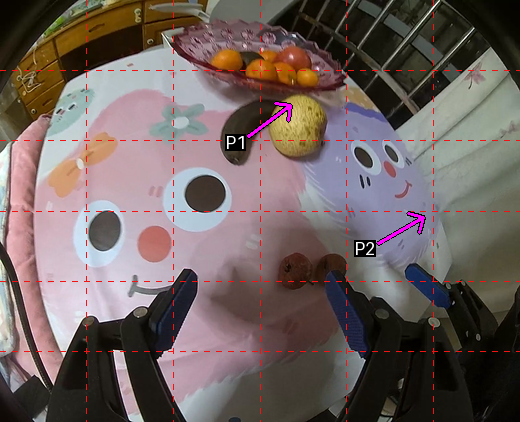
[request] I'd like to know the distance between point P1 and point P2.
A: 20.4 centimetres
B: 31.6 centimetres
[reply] B
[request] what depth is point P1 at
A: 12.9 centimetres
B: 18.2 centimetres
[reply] B
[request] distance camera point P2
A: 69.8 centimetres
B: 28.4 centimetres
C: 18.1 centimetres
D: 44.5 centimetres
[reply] B
